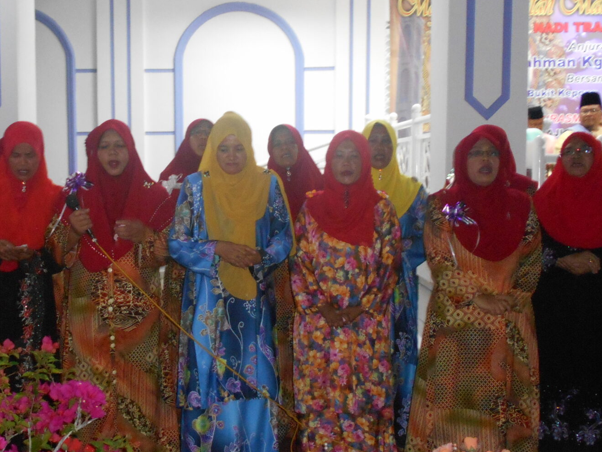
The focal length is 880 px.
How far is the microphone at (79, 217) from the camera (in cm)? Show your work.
Edge pixels: (72, 193), (83, 235)
True size across the view ≈ 17.3 cm
Size in pixels = √((83 − 72)² + (235 − 193)²) = 43 px
Depth = focal length × true size ÷ size in pixels = 880 × 17.3 ÷ 43 = 354.0 cm
